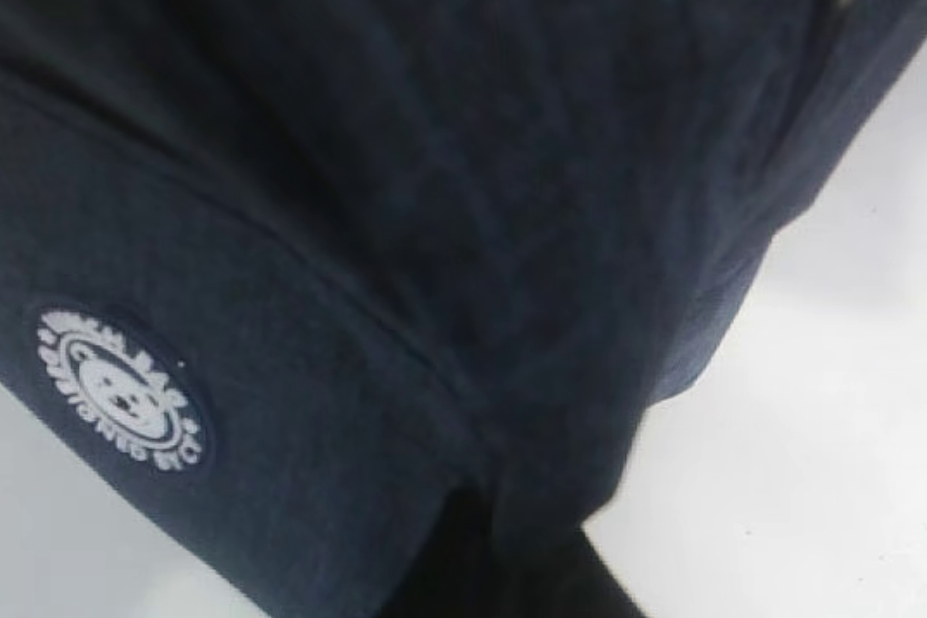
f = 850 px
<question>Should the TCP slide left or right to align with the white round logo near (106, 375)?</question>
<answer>I'm going with left.</answer>
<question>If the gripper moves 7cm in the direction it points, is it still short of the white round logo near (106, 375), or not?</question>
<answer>no</answer>
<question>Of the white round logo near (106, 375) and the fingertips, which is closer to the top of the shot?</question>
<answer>The white round logo near (106, 375) is nearer the top of the shot than the fingertips.</answer>
